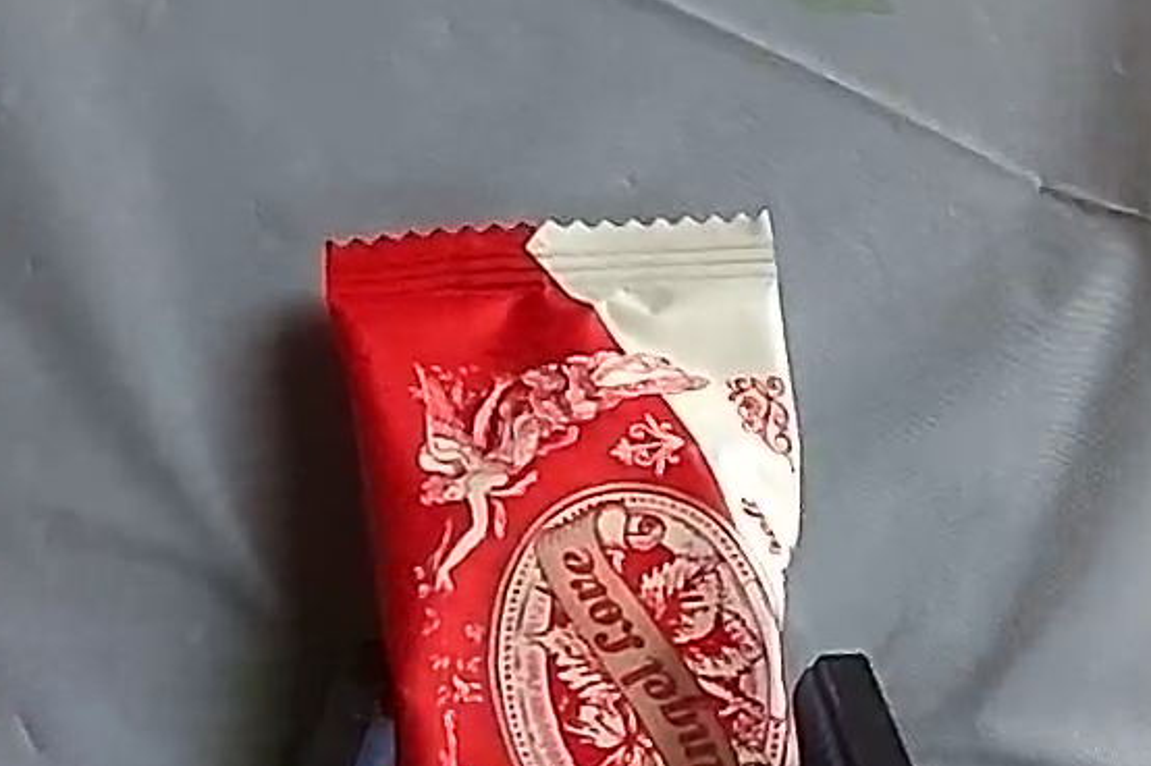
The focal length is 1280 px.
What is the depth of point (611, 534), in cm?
11.4
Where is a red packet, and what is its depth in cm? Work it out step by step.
Location: (566, 397)
Edge pixels: (398, 699), (785, 670)
Size in the image = sqrt((785 - 398)^2 + (699 - 670)^2) = 388 px
Physical size ≈ 3.4 cm
Distance = focal length * physical size / size in the image = 1280 * 3.4 / 388 = 11.2 cm
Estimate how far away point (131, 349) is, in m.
0.137
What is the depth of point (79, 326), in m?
0.137
